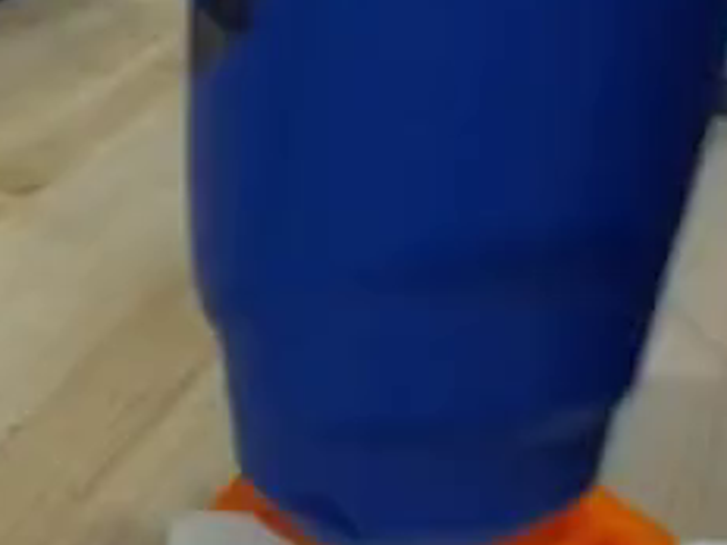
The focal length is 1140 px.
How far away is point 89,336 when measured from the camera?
47.2cm

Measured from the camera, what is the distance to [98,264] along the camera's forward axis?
1.706 feet

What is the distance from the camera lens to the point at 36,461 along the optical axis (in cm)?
40.1

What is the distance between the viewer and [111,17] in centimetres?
77.1

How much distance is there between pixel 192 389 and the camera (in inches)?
17.96

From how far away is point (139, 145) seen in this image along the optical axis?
62.6 cm

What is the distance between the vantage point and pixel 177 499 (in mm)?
401

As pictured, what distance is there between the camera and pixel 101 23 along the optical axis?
75.8cm

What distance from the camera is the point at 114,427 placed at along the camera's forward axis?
1.396 feet
